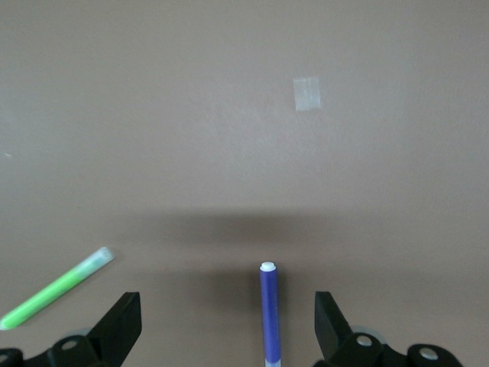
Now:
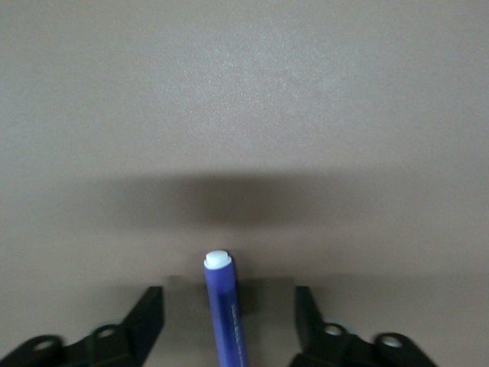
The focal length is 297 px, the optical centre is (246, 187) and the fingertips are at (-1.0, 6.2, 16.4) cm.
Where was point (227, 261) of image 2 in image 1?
[273, 268]
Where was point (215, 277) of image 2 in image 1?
[266, 276]
